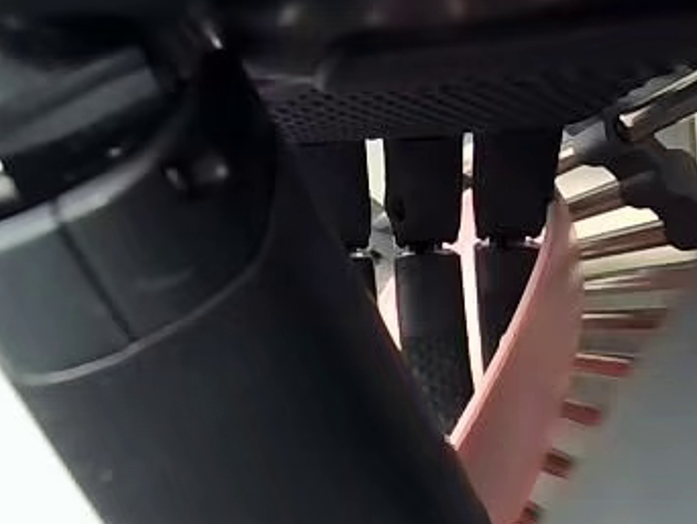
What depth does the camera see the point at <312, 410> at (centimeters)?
roughly 6.2 cm
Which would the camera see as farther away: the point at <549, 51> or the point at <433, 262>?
the point at <433, 262>
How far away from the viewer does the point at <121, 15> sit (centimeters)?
roughly 5.4 cm
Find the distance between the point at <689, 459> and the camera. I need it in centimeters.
roughly 4.4 cm
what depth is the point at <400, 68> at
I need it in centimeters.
roughly 6.1 cm
